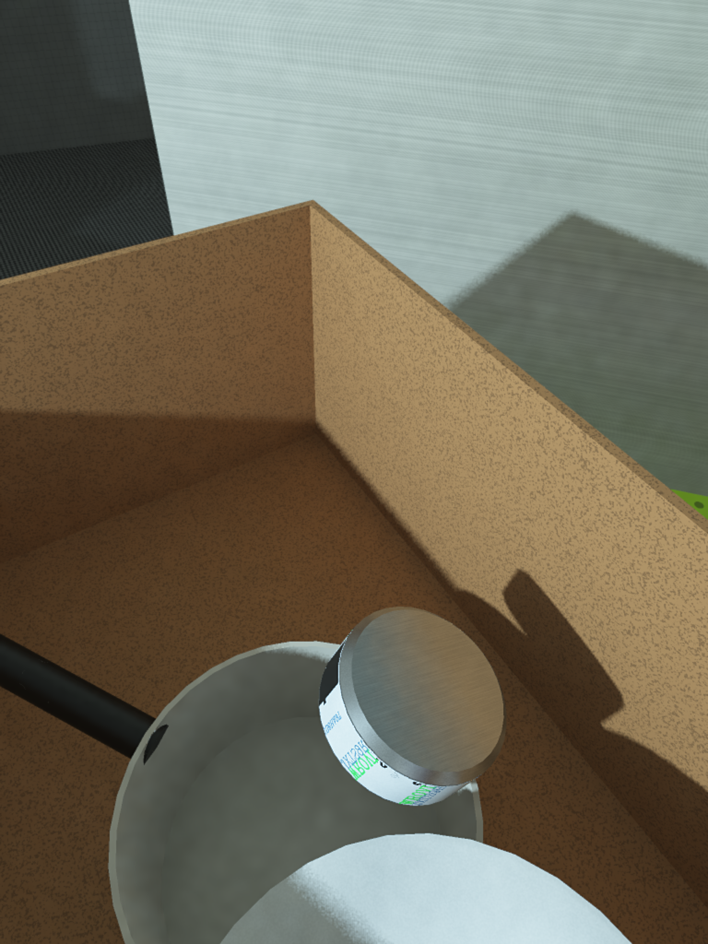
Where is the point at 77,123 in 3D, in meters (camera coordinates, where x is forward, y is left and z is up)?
(3.253, 1.373, 1.735)

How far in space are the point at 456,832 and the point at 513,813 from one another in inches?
2.62

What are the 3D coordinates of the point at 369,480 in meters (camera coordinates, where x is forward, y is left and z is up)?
(0.539, -0.013, -0.007)

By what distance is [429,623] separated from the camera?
32.1 cm

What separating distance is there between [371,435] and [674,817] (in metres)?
0.30

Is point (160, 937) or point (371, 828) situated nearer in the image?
point (160, 937)

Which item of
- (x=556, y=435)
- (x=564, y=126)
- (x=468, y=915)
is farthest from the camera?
(x=564, y=126)

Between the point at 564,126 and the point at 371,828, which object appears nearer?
the point at 371,828

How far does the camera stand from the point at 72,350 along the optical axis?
16.50 inches

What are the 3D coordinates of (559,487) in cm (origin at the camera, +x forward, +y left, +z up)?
(33.1, -10.4, -0.8)

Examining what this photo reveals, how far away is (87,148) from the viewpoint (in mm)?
3309

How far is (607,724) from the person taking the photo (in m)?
0.38

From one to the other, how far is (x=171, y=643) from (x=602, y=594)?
29.0 centimetres

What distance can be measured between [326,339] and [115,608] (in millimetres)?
255

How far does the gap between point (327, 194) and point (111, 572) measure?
530 millimetres

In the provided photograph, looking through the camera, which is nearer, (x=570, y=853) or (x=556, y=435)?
(x=556, y=435)

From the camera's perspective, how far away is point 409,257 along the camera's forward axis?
0.82m

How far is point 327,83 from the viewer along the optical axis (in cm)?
70.4

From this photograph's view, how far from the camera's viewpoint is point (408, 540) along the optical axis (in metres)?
0.52

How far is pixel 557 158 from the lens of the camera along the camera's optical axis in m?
0.70

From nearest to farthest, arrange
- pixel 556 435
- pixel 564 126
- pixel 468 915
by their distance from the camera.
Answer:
pixel 468 915, pixel 556 435, pixel 564 126

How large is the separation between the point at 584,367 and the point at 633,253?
0.17 m

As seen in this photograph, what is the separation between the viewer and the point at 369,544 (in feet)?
1.71
